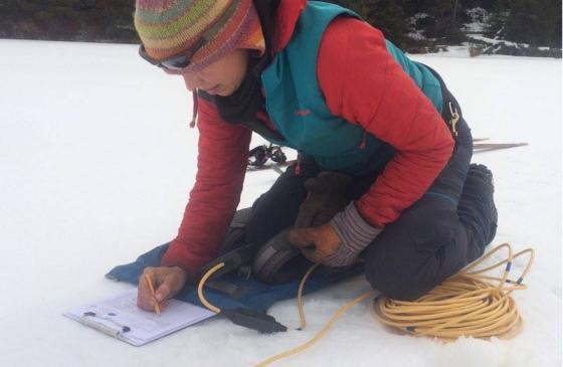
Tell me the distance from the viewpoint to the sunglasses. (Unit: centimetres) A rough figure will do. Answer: Roughly 198 cm
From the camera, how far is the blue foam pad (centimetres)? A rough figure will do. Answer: Roughly 235 cm
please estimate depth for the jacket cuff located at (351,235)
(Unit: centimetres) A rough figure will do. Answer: Roughly 222 cm
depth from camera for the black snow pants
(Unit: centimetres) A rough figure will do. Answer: Roughly 218 cm
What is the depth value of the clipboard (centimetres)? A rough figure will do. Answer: Roughly 217 cm
